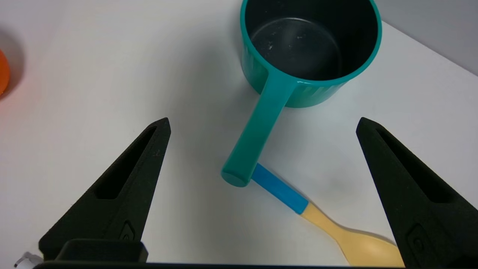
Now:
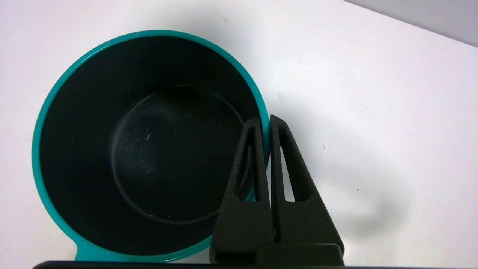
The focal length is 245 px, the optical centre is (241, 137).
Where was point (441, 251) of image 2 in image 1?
hidden
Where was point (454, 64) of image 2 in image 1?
out of view
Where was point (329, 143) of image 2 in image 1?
hidden
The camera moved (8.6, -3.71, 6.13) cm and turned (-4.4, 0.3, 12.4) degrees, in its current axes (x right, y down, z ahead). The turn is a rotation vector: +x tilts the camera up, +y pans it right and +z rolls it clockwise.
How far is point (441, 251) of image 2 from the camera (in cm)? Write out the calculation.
In image 1: hidden, so can't triangulate
Depth ~ 17.7 cm
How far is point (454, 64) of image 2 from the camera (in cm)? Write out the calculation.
In image 1: out of view, so can't triangulate
Depth ~ 21.0 cm
